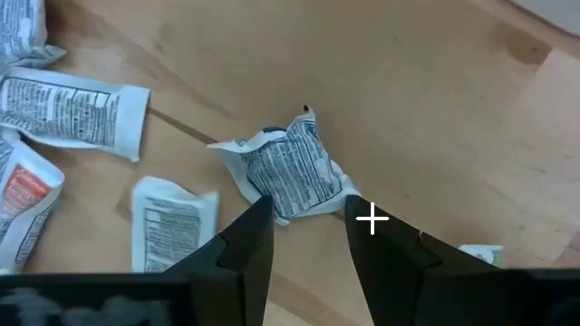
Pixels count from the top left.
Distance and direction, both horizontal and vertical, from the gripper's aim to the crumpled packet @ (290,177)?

0.009 m to the left and 0.013 m up

